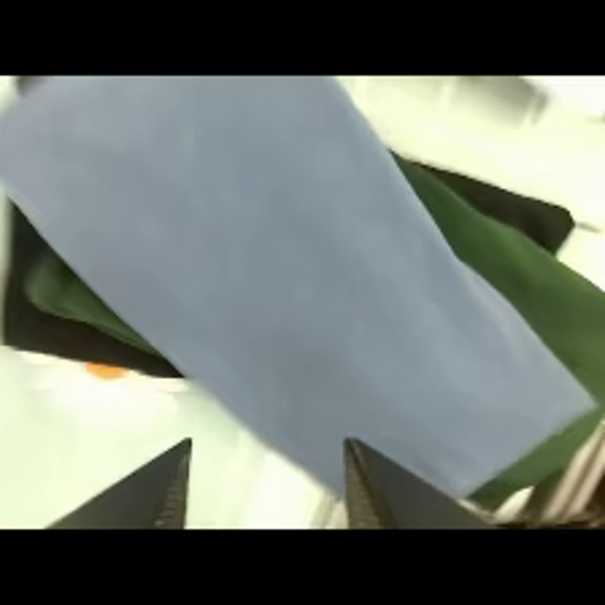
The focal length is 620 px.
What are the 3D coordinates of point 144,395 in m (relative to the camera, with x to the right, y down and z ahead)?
(-0.091, 0.046, 0.474)

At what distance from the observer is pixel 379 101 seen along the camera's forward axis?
16.05 inches

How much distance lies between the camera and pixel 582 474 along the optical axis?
1.386 feet

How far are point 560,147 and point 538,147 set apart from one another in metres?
0.013

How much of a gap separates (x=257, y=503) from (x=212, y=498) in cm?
3.6

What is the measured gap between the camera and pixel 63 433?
494mm

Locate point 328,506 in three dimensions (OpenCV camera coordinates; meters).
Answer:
(0.050, 0.130, 0.473)

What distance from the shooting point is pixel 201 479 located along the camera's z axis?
484 mm

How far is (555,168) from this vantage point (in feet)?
1.314

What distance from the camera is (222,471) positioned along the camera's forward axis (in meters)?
0.479

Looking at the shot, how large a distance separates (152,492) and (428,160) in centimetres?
33.2

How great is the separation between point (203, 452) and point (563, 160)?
0.323 m

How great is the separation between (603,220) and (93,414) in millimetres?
387

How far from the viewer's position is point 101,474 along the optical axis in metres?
0.497

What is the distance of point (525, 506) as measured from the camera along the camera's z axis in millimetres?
434

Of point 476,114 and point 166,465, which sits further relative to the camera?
point 476,114

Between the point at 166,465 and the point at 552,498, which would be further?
the point at 552,498

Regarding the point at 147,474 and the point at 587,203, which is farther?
the point at 587,203

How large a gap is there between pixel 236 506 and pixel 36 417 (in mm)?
174

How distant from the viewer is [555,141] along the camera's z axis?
398 mm

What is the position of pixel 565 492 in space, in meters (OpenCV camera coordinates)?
(0.209, 0.108, 0.428)
